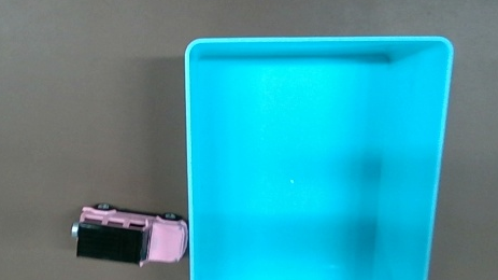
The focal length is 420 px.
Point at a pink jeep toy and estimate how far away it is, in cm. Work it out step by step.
Pixel: (110, 234)
Edge pixels: (126, 261), (133, 211)
Size in the image = sqrt((133 - 126)^2 + (261 - 211)^2) = 50 px
True size: about 5.8 cm
Distance from the camera = focal length * true size / size in the image = 420 * 5.8 / 50 = 48.7 cm
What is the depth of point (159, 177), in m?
0.497
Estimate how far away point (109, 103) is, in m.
0.477
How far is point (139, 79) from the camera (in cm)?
47.3
